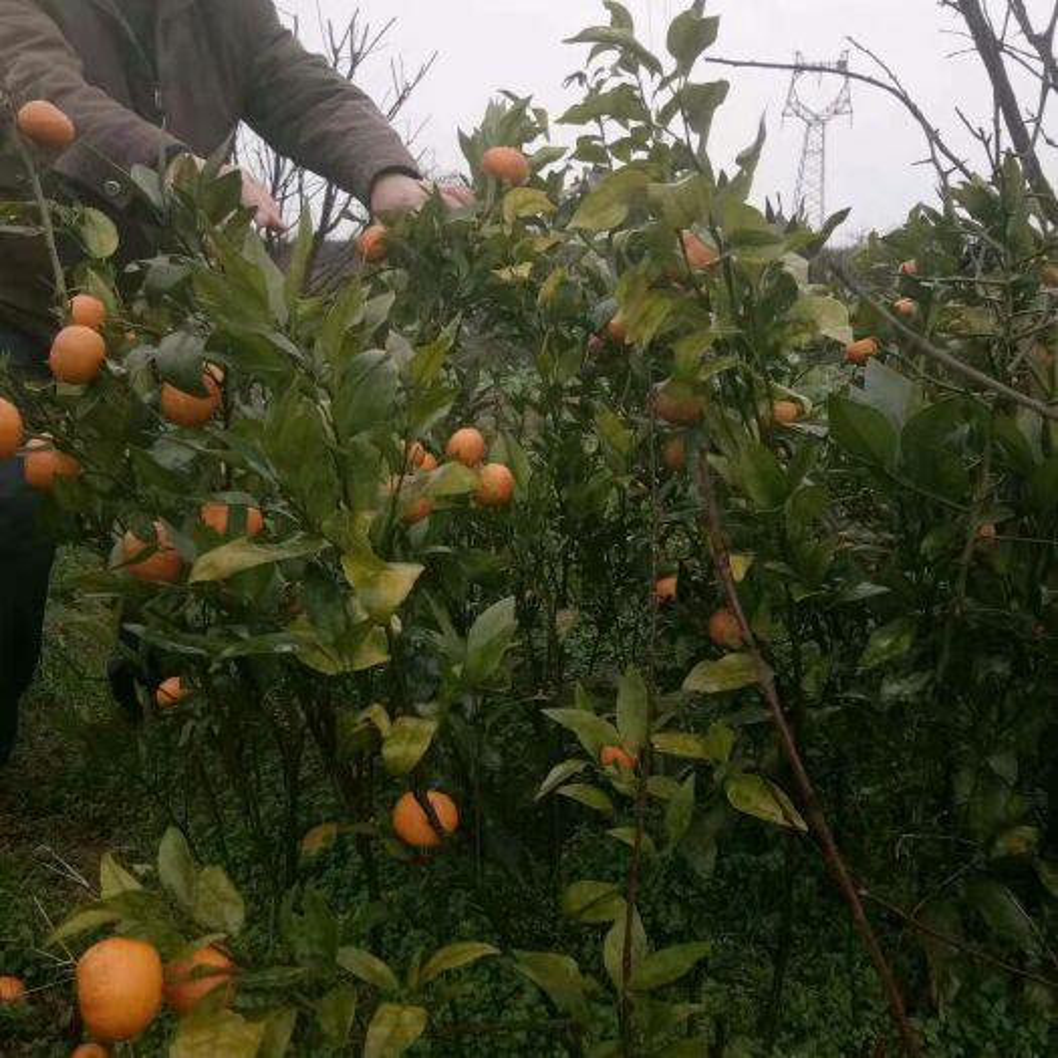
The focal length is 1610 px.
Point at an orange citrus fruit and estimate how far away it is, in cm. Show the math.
Location: (119, 988)
Edge pixels: (109, 1042), (127, 938)
Size in the image = sqrt((127 - 109)^2 + (1042 - 938)^2) = 106 px
Physical size: about 6.2 cm
Depth = focal length * physical size / size in the image = 1610 * 6.2 / 106 = 94.2 cm
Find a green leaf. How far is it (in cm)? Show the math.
Location: (250, 557)
Edge pixels: (192, 569), (325, 541)
Size in the image = sqrt((325 - 192)^2 + (569 - 541)^2) = 136 px
Physical size: about 8.5 cm
Depth = focal length * physical size / size in the image = 1610 * 8.5 / 136 = 100.6 cm
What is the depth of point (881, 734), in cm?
133.1
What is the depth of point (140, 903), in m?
0.969
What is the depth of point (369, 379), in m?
1.022
